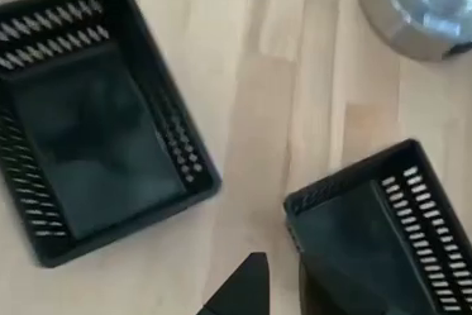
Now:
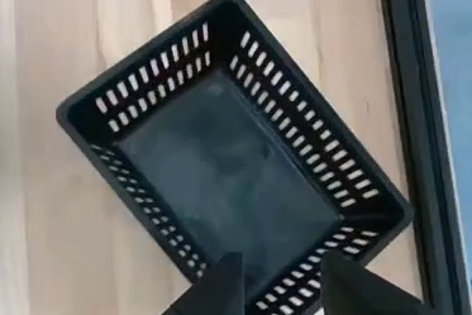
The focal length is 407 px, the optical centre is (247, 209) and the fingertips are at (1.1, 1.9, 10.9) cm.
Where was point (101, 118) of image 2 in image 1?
[300, 206]
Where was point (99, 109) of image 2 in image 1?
[303, 200]
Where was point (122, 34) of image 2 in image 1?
[305, 140]
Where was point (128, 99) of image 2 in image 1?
[321, 197]
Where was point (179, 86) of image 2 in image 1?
[344, 189]
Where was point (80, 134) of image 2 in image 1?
[289, 217]
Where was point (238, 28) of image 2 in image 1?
[407, 162]
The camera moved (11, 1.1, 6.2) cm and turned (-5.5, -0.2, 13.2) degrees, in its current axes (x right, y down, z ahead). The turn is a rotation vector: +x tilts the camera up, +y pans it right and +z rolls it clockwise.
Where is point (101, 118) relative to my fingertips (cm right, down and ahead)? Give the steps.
Match in image 1: (300, 206)
Lens distortion: small
With the camera's turn undone = (300, 206) rotated by (5.5, 0.2, -13.2) degrees = (295, 155)
Disparity in x = 295 - 101 = 194 px
Pixels from centre = 295 - 247 = 48 px
Depth = (focal length · move right - pixels from centre · move ahead) / disparity = (407 · 11 - 48 · 6.2) / 194 = (4477 - 297.6) / 194 = 4179.4 / 194 = 21.5 cm
Right of the camera = (x - centre x) · depth / focal length = (101 - 247) · 21.5 / 407 = -7.7 cm
Down from the camera = (y - centre y) · depth / focal length = (118 - 209) · 21.5 / 407 = -4.8 cm
From the fingertips = (right, down, depth) - fingertips = (-7.7, -4.8, 21.5) - (1.1, 1.9, 10.9) = (-8.8, -6.7, 10.6) cm
Between the fingers? no
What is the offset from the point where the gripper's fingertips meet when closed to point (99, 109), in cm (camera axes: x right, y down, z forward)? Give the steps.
Match in image 1: (303, 200)
Lens distortion: small
With the camera's turn undone = (303, 200) rotated by (5.5, 0.2, -13.2) degrees = (297, 148)
Disparity in x = 297 - 99 = 198 px
Pixels from centre = 297 - 247 = 50 px
Depth = (focal length · move right - pixels from centre · move ahead) / disparity = (407 · 11 - 50 · 6.2) / 198 = (4477 - 310) / 198 = 4167 / 198 = 21.0 cm
Right of the camera = (x - centre x) · depth / focal length = (99 - 247) · 21.0 / 407 = -7.6 cm
Down from the camera = (y - centre y) · depth / focal length = (109 - 209) · 21.0 / 407 = -5.2 cm
From the fingertips = (right, down, depth) - fingertips = (-7.6, -5.2, 21.0) - (1.1, 1.9, 10.9) = (-8.7, -7.1, 10.1) cm
Between the fingers? no
